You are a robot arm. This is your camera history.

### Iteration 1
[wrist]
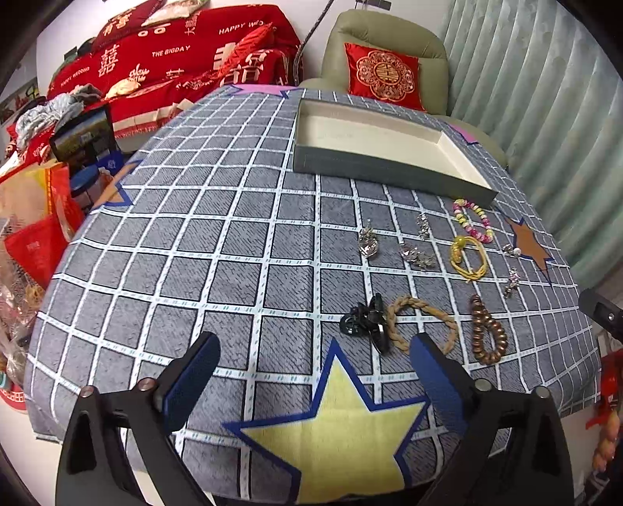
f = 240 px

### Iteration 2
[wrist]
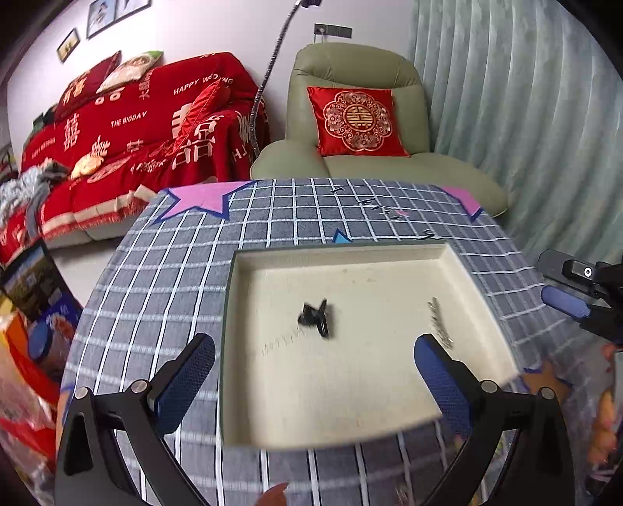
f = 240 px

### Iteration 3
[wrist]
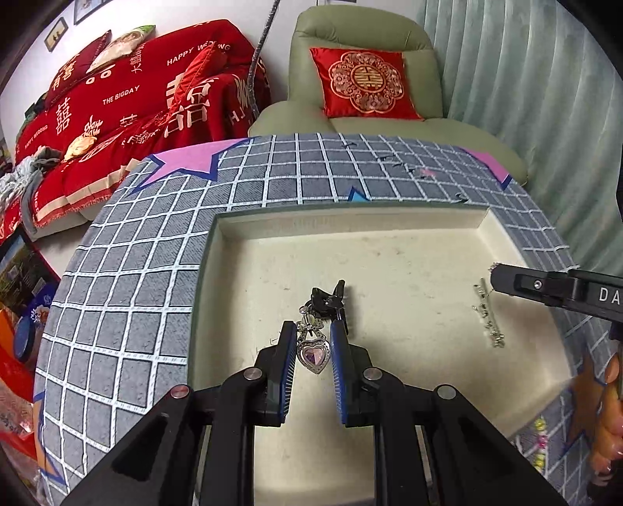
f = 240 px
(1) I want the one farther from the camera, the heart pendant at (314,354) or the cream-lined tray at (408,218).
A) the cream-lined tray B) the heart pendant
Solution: A
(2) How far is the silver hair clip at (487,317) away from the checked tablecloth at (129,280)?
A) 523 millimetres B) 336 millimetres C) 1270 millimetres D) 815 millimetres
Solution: B
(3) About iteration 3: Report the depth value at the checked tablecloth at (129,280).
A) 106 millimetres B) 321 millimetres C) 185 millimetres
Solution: C
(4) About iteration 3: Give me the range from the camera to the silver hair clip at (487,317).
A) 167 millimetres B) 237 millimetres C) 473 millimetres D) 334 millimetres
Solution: A
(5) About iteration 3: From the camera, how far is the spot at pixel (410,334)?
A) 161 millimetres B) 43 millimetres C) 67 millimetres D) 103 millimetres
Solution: A
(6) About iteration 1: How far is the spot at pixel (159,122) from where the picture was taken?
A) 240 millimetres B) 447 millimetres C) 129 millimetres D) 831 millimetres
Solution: D
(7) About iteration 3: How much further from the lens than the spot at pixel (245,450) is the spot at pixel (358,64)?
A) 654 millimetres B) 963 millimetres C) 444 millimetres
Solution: A
